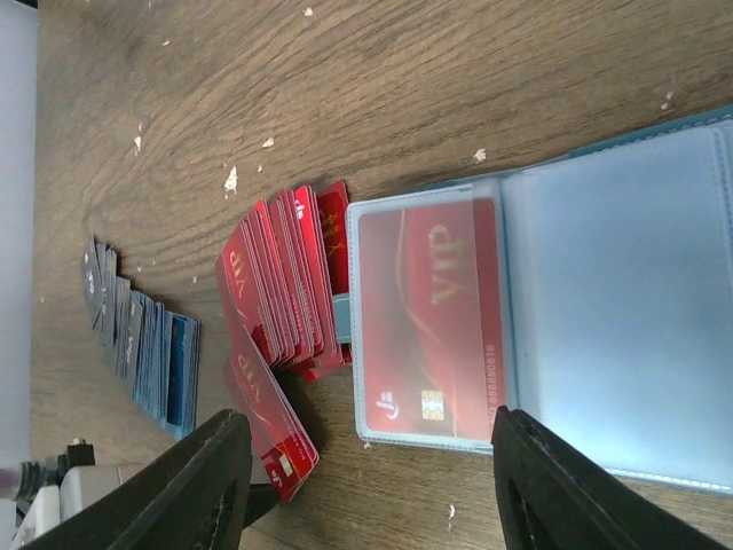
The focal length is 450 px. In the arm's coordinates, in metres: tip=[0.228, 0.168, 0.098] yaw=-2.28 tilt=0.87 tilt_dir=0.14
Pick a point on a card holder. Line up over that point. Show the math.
Card holder: pixel (617, 287)
Going straight down, the gripper lands at: (516, 392)
Error right in the image ≈ 0.032 m
Error up in the image ≈ 0.034 m
Image right, in the arm's axes = (cos(yaw), sin(yaw)) = (cos(-2.28), sin(-2.28)) = (-0.651, -0.759)
Image up, in the arm's axes = (-sin(yaw), cos(yaw)) = (0.759, -0.651)
Move = error right * image right + error up * image up = 0.032 * (-0.651, -0.759) + 0.034 * (0.759, -0.651) = (0.005, -0.046) m
Target = tip + move = (0.228, 0.168) + (0.005, -0.046) = (0.233, 0.122) m
Distance to move = sqrt(0.005^2 + (-0.046)^2) = 0.046 m
Already lined up (within 0.02 m)? 0.046 >= 0.02, so no
